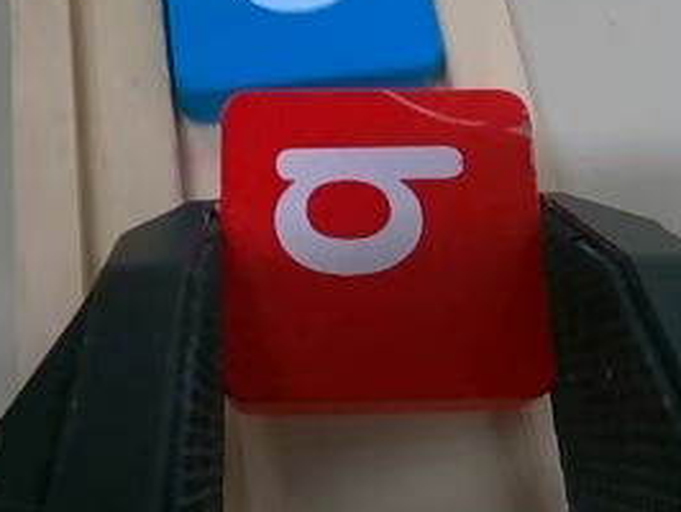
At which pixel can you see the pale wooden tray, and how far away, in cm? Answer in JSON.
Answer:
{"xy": [55, 29], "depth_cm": 12.0}

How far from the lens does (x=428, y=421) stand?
110 millimetres

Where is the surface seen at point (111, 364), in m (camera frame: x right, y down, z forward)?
(-0.016, 0.007, 0.070)

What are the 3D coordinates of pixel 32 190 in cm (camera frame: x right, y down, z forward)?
(-3.5, -0.7, 11.3)

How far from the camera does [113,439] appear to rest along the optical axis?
0.213 ft

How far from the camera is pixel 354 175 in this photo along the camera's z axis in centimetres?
9.8

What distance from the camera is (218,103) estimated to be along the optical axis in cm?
11.4

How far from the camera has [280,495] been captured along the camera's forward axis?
0.106 m

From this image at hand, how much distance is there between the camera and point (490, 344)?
92 mm

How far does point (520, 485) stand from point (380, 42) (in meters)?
0.050

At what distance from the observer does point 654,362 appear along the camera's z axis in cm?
7.1

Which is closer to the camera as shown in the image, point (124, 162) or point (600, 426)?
point (600, 426)

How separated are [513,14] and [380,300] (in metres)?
0.054

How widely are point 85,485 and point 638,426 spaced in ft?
0.125

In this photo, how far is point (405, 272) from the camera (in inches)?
3.69

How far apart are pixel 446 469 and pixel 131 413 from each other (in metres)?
0.050
